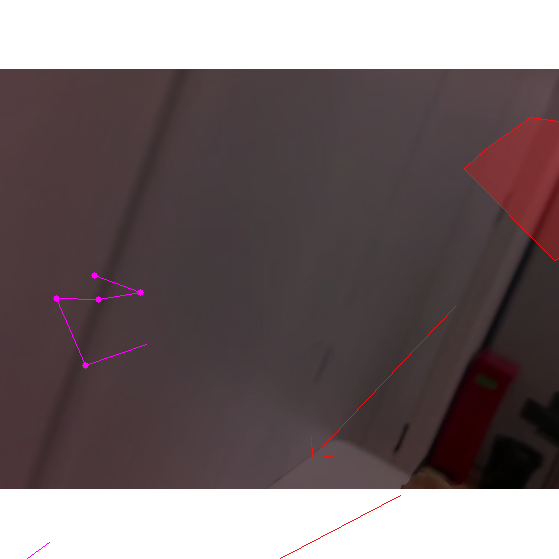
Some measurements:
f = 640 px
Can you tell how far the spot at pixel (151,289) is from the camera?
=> 1.1 ft
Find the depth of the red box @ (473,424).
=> 8.9 ft
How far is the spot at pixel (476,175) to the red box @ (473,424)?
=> 6.5 ft
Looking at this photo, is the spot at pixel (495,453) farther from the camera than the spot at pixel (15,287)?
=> Yes
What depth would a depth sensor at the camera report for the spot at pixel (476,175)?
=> 3.2 ft
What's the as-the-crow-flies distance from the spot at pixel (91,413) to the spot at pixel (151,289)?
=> 0.2 ft
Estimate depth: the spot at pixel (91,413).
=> 1.1 ft
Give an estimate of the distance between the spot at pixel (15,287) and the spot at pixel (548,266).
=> 9.2 ft
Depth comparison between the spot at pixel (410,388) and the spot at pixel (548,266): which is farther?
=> The spot at pixel (548,266)
